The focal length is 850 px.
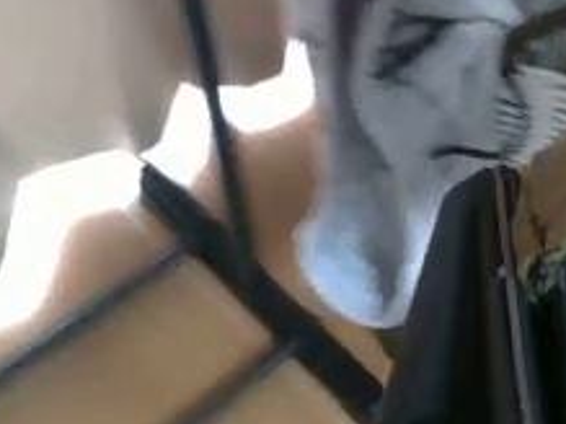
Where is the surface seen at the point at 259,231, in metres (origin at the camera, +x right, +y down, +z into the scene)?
(-0.023, 0.019, 0.908)

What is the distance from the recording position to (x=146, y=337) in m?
0.882

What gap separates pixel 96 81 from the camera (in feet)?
2.885

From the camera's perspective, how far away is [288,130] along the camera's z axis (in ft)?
3.253

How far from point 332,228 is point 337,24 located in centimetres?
13.0

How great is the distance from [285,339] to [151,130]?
287mm

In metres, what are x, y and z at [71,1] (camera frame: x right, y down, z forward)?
(-0.181, -0.186, 0.794)

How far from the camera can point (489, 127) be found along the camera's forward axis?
40.5cm

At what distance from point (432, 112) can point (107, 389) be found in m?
0.556

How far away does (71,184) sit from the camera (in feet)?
3.151

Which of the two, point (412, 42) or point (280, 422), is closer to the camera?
point (412, 42)

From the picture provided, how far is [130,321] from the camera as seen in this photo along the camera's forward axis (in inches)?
35.14

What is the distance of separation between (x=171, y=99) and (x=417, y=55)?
0.591m

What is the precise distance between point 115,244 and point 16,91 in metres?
0.190

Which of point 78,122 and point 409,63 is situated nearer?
point 409,63

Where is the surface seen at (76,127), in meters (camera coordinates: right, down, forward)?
(-0.203, -0.085, 0.908)

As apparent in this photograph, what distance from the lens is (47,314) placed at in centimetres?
90.2

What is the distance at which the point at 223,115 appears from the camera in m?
0.682

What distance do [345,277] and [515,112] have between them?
0.527ft

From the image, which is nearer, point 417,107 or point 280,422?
point 417,107

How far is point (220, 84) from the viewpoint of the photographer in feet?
2.156
